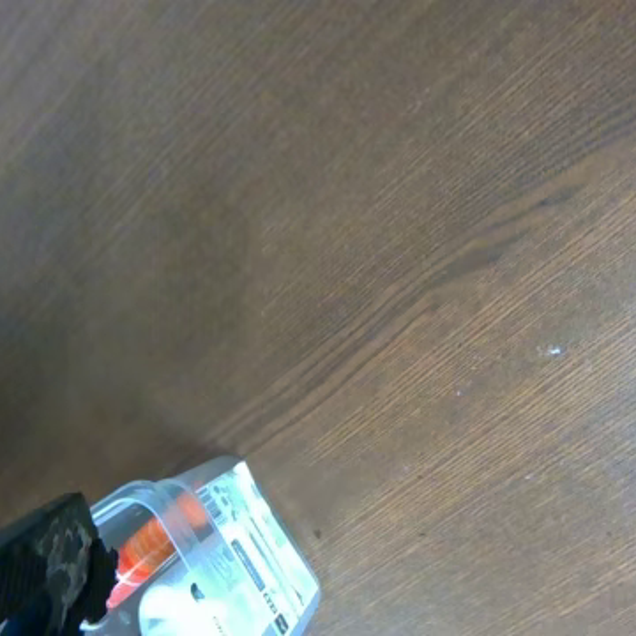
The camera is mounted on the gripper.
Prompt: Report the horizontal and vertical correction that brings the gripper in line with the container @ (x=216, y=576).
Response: 78 millimetres left, 168 millimetres down

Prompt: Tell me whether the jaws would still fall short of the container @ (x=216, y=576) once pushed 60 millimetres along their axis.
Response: yes

